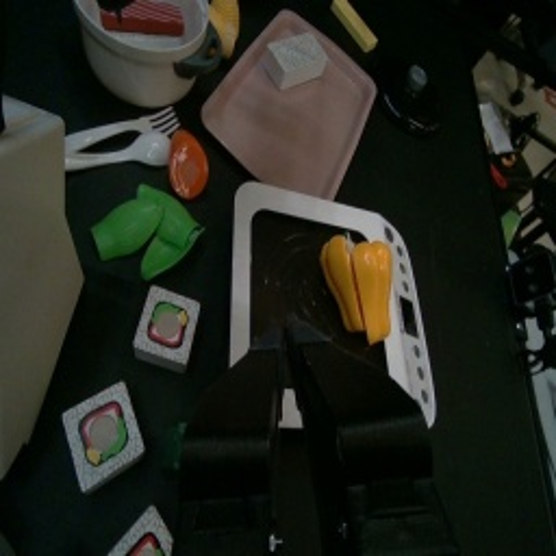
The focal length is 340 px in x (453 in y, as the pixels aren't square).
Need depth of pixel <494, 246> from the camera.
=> 43.1 centimetres
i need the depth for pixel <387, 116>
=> 44.4 centimetres
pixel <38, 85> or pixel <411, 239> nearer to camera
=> pixel <38, 85>
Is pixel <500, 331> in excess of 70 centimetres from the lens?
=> no
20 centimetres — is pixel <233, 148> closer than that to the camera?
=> no
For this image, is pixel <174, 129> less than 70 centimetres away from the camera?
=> yes
